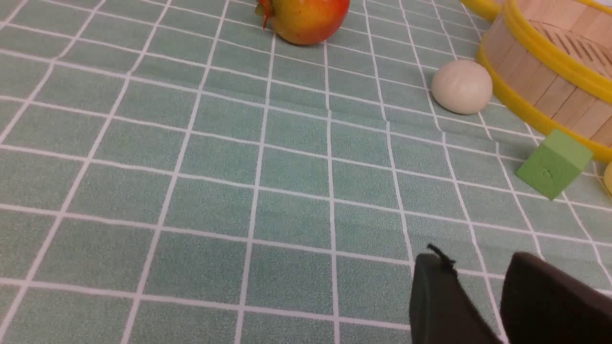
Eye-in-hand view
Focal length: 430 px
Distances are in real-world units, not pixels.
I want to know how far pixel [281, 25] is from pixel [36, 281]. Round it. 0.27 m.
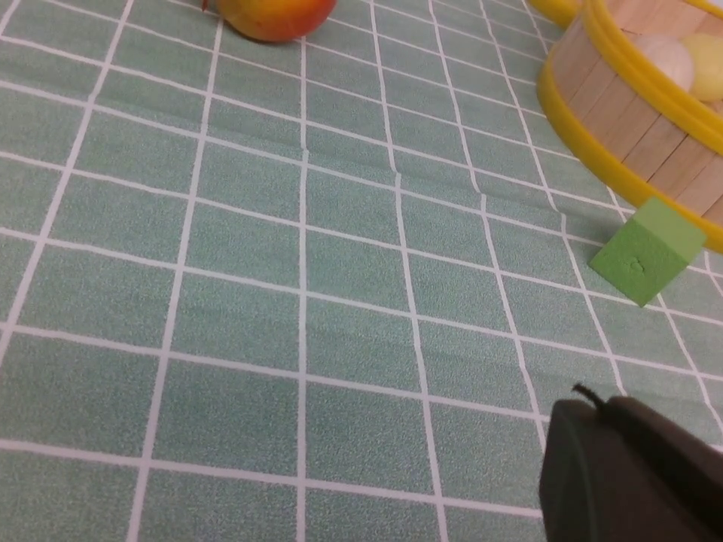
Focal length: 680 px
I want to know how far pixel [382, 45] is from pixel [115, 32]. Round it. 0.17 m.
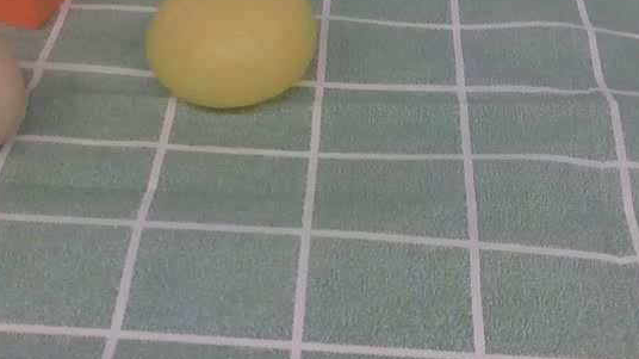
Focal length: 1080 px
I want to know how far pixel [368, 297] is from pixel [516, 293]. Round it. 0.04 m.
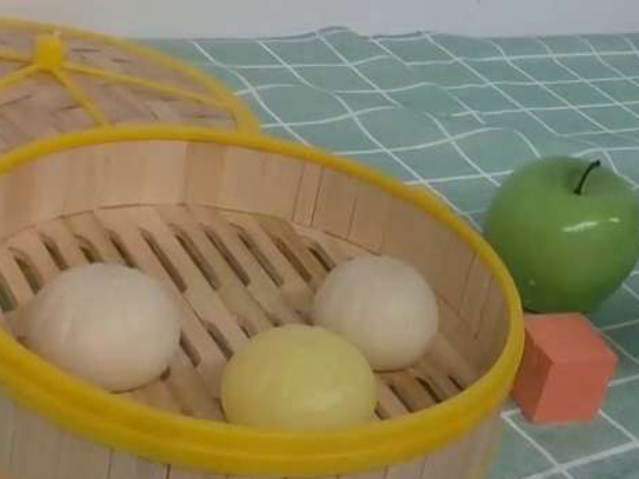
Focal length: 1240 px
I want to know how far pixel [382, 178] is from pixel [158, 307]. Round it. 0.15 m.
